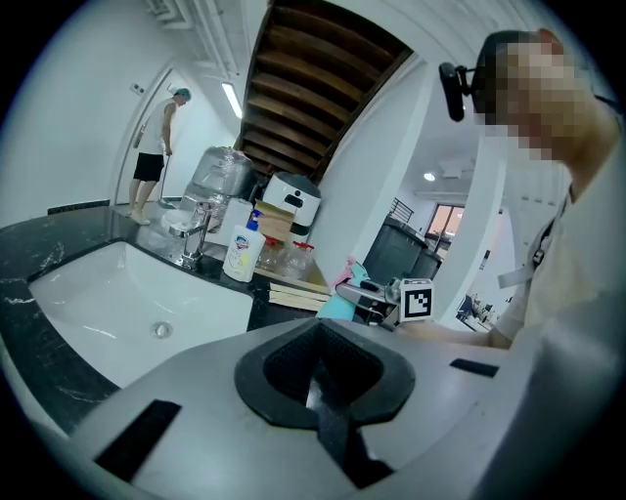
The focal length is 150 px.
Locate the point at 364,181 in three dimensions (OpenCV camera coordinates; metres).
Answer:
(0.324, -0.449, 0.915)

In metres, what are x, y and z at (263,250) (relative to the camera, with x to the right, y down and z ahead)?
(-0.356, 0.018, 0.969)

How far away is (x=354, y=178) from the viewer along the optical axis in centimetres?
109.4

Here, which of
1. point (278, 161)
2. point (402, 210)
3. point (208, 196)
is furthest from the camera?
point (402, 210)

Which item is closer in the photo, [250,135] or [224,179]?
[224,179]

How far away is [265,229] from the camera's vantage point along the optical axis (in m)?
1.024

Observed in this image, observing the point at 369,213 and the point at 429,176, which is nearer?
the point at 369,213

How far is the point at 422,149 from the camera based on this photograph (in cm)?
417.4

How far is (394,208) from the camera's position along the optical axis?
6532 millimetres

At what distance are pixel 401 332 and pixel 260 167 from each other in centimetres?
260.5

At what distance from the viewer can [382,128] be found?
906 millimetres

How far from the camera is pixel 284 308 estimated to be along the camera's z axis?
1.180 ft

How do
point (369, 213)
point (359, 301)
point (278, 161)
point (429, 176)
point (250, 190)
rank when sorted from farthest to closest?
point (429, 176)
point (278, 161)
point (250, 190)
point (369, 213)
point (359, 301)

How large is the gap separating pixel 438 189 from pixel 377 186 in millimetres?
7600

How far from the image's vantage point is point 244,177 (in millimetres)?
1255

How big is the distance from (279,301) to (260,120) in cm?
220.4

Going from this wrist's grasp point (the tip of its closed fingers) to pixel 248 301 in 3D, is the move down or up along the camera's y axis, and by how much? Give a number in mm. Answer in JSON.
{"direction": "down", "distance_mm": 77}

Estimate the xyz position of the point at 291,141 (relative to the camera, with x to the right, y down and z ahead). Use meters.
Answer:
(-0.323, -1.441, 1.720)

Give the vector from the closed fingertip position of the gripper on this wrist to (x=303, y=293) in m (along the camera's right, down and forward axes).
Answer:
(-0.047, 0.090, 0.340)

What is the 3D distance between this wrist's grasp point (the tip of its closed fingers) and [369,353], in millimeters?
54

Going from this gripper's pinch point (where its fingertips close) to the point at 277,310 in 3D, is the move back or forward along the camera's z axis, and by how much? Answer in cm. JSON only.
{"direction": "forward", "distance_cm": 23.3}

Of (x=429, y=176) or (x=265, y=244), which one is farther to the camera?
(x=429, y=176)

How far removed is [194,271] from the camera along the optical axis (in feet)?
1.023

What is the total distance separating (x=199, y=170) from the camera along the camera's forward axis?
1036mm

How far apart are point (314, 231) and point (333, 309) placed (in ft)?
4.288

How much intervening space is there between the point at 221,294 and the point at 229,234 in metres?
0.772

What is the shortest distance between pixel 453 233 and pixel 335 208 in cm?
735.1
